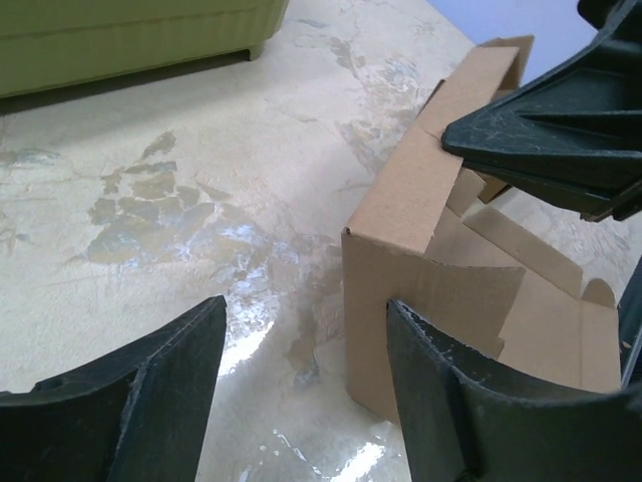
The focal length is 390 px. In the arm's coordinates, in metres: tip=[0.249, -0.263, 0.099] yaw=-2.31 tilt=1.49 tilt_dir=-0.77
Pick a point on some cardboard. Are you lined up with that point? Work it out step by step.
Cardboard: pixel (475, 273)
Where the gripper would land if it went straight down: (258, 380)
Gap right in the image ≈ 0.049 m
Gap up in the image ≈ 0.003 m
Image right, in the arm's axes = (cos(yaw), sin(yaw)) = (cos(-2.31), sin(-2.31)) = (-0.674, -0.739)
Image up, in the arm's axes = (-sin(yaw), cos(yaw)) = (0.739, -0.674)
Move = gap right · image right + gap up · image up = 0.049 · (-0.674, -0.739) + 0.003 · (0.739, -0.674) = (-0.031, -0.038) m
Target = tip + move = (0.249, -0.263) + (-0.031, -0.038) = (0.218, -0.301) m
Distance to move = √((-0.031)² + (-0.038)²) = 0.049 m
Lined up (within 0.02 m)? 0.049 ≥ 0.02, so no
